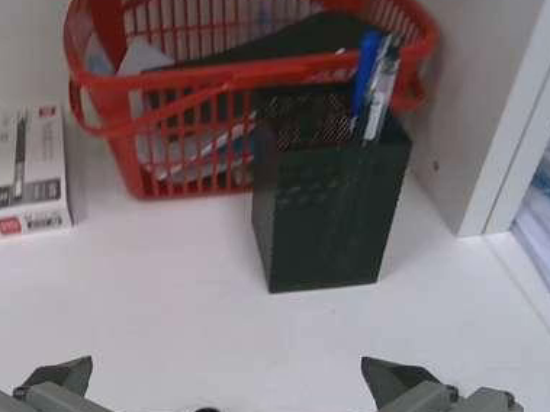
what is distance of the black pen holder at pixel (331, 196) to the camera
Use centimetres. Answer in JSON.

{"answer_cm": 32.5}

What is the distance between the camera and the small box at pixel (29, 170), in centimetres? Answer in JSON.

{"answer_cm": 41.7}

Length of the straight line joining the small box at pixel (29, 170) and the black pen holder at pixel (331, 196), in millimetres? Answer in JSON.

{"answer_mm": 237}

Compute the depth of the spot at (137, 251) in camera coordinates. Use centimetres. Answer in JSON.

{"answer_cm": 39.0}

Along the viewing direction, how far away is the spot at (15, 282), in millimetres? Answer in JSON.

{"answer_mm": 362}

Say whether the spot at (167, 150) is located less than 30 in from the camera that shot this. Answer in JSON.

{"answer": true}

